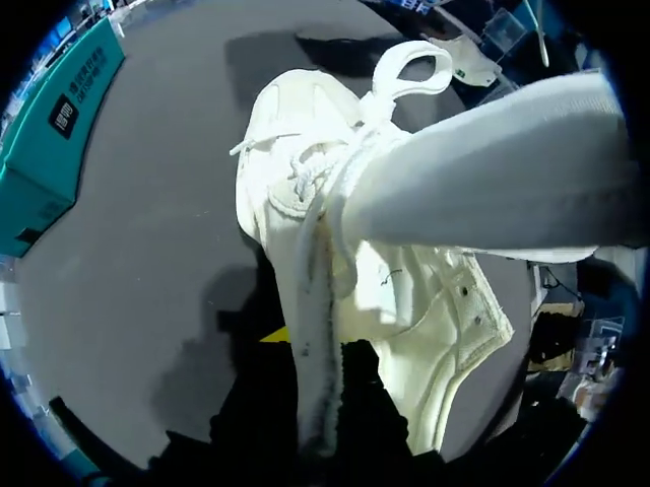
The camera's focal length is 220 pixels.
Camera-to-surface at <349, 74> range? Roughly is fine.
22 centimeters.
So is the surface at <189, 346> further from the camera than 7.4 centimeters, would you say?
Yes.
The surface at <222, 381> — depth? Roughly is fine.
14 centimeters.
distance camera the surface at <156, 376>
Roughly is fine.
13 centimeters.
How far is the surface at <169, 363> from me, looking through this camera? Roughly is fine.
14 centimeters.
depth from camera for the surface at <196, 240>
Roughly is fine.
16 centimeters.
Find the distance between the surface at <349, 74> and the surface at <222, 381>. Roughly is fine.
37 centimeters.
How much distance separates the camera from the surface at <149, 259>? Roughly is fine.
15 centimeters.
